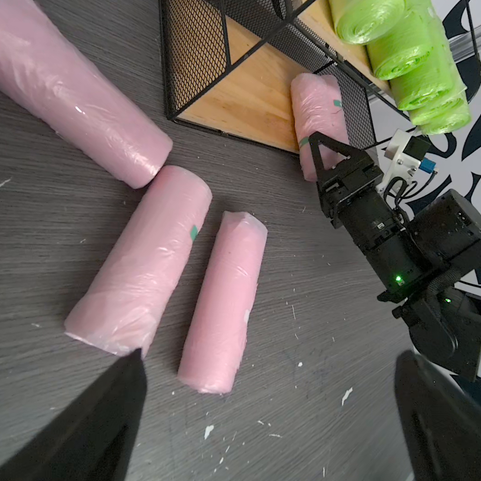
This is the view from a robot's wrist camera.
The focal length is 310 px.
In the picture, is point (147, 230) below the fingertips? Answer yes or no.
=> No.
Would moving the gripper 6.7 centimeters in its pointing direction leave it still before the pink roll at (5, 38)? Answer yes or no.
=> Yes.
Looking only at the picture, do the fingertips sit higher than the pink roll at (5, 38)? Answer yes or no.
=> No.
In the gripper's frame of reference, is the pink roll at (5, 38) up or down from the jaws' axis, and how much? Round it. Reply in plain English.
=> In the gripper's frame, the vertical correction needed to align with the pink roll at (5, 38) is 9 centimeters up.
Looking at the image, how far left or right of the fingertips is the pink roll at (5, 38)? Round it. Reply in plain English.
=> Compared with the fingertips, the pink roll at (5, 38) sits off to the side by 15 centimeters to the left.
